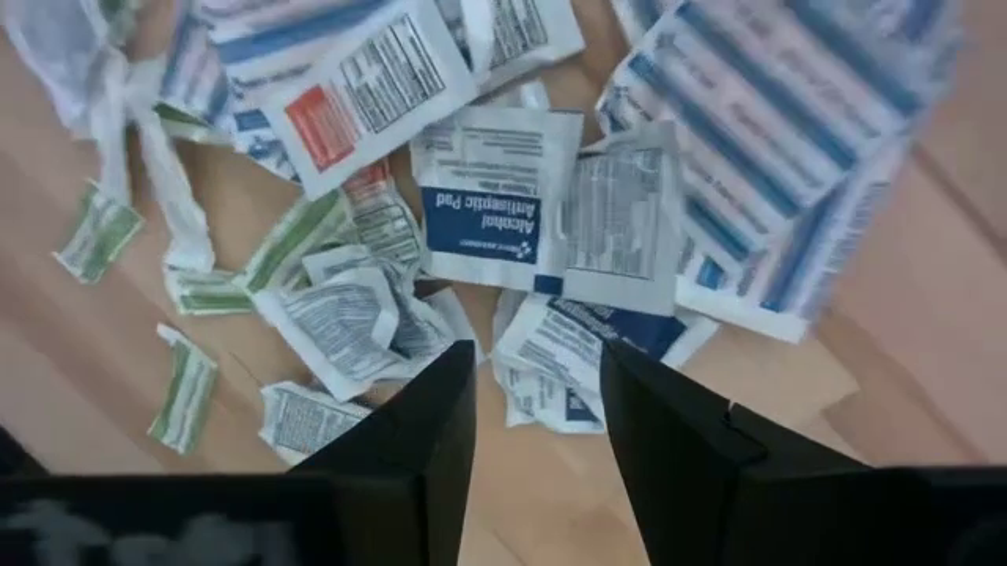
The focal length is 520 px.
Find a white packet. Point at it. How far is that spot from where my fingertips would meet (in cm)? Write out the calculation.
Where the fingertips would meet: at (553, 372), depth: about 10.9 cm
White packet: at (368, 99), depth: about 14.6 cm
Ahead = object depth - fingertip depth = 14.6 - 10.9 = 3.7 cm
Right of the fingertips: about -4.9 cm
Down from the fingertips: about -7.1 cm
Distance = sqrt(ahead^2 + right^2 + down^2) = sqrt(3.7^2 + (-4.9)^2 + (-7.1)^2) = 9.4 cm
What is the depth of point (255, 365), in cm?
20.2
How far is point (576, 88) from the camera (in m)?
0.14
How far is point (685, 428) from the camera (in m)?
0.07
